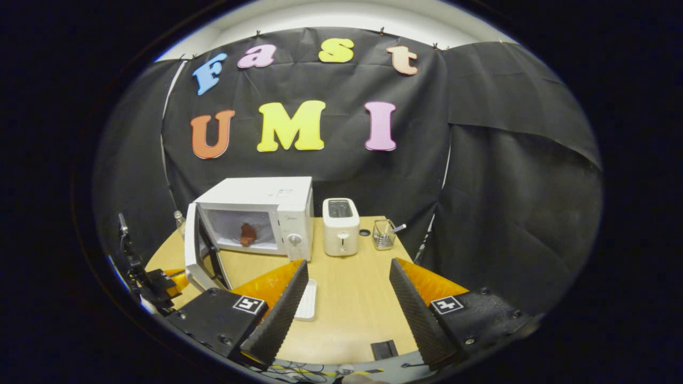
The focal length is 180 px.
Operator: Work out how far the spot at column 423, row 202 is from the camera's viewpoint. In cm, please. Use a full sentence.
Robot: From the lens, the spot at column 423, row 202 is about 101.3 cm away.
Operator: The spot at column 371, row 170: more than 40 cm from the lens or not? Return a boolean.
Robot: True
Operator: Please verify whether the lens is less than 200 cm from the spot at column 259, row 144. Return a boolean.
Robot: True
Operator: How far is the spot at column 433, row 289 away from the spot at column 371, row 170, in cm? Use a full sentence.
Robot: distance from the spot at column 433, row 289 to the spot at column 371, row 170 is roughly 88.5 cm
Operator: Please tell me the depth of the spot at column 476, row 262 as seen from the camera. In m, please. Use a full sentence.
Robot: Looking through the camera, the spot at column 476, row 262 is about 0.649 m away.
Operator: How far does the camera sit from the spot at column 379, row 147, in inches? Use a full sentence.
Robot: The range from the camera to the spot at column 379, row 147 is 34.3 in.
